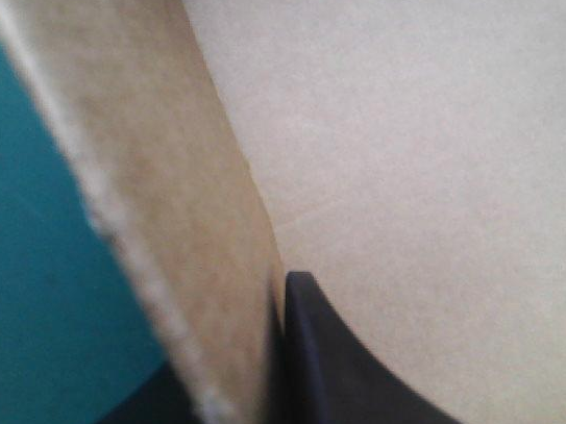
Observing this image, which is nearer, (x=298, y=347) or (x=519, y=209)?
(x=298, y=347)

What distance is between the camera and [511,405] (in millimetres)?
186

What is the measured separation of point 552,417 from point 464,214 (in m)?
0.077

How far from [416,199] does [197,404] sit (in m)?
0.122

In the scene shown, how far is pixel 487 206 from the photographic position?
0.174 metres

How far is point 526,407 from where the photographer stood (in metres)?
0.186

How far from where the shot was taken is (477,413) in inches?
7.35

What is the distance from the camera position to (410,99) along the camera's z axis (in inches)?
6.62

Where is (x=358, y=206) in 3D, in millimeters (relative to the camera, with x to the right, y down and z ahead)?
(25, -2, 175)

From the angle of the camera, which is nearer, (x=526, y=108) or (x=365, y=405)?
(x=365, y=405)

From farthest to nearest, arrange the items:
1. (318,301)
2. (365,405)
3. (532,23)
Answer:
(532,23)
(318,301)
(365,405)

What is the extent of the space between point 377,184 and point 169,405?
0.119m

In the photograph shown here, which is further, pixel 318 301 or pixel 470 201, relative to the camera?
pixel 470 201

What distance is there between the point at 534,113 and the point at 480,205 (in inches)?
1.33

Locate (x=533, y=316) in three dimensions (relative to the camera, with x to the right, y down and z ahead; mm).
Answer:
(83, 35, 180)

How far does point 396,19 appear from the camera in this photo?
16.4 cm

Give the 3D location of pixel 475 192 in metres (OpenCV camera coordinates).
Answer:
(0.063, -0.007, 0.173)

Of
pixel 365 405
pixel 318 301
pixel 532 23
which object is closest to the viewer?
pixel 365 405

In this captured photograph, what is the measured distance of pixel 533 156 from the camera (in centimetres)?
17.0

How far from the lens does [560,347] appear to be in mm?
182

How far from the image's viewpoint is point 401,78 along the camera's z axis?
16.7 cm

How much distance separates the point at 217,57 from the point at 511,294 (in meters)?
0.126

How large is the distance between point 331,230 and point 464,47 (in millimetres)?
73
